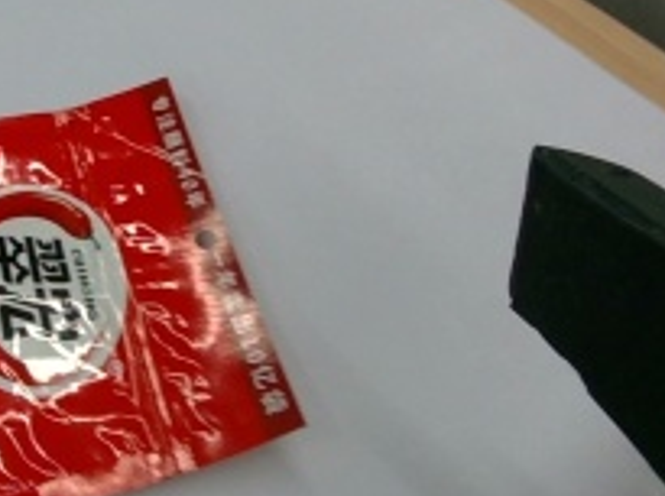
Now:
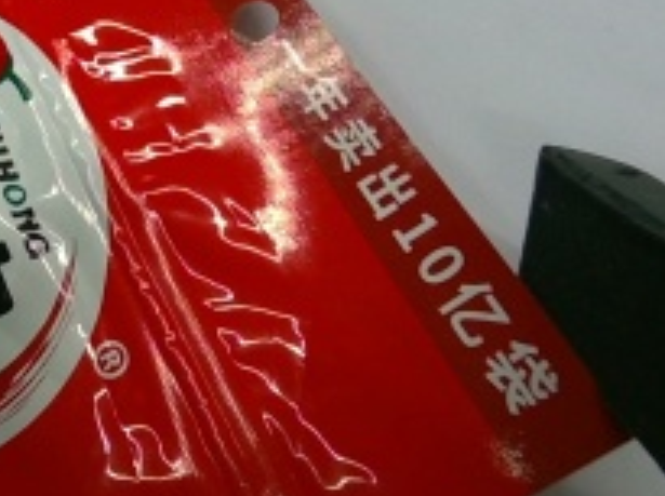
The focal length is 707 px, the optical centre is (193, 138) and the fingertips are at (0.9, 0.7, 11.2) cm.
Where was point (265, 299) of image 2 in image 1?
[185, 357]
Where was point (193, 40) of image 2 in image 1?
[177, 241]
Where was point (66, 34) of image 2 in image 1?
[120, 224]
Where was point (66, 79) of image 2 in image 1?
[117, 245]
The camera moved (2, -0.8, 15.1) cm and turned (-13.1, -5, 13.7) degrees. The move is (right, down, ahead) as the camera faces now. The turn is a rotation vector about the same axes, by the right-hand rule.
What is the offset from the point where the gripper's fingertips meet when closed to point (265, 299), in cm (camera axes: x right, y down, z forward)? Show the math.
Match in image 1: (185, 357)
Lens distortion: small
Corrected for the turn = (185, 357) rotated by (13.1, 5, -13.7) degrees = (277, 180)
Parallax in y = 180 − 299 = -119 px
Pixels from centre = 180 − 138 = 42 px
Depth = (focal length × move down − pixels from centre × move ahead) / parallax = (707 × (-0.8) − 42 × 15.1) / (-119) = (-565.6 − 634.2) / (-119) = -1199.8 / (-119) = 10.1 cm
Right of the camera = (x − centre x) × depth / focal length = (265 − 193) × 10.1 / 707 = 1.0 cm
Down from the camera = (y − centre y) × depth / focal length = (299 − 138) × 10.1 / 707 = 2.3 cm
From the fingertips = (right, down, depth) − fingertips = (1.0, 2.3, 10.1) − (0.9, 0.7, 11.2) = (0.1, 1.6, -1.1) cm
Would closing now pinch that exact spot? maybe
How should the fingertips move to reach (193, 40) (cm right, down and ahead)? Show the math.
Match in image 1: (177, 241)
Lens distortion: too large to triangulate
Estimated depth ≈ 12.0 cm
Right of the camera = (x − centre x) × depth / focal length = (193 − 193) × 12.0 / 707 = 0.0 cm
Down from the camera = (y − centre y) × depth / focal length = (40 − 138) × 12.0 / 707 = -1.7 cm
From the fingertips = (right, down, depth) − fingertips = (0.0, -1.7, 12.0) − (0.9, 0.7, 11.2) = (-0.9, -2.4, 0.8) cm
Would closing now pinch that exact spot? no
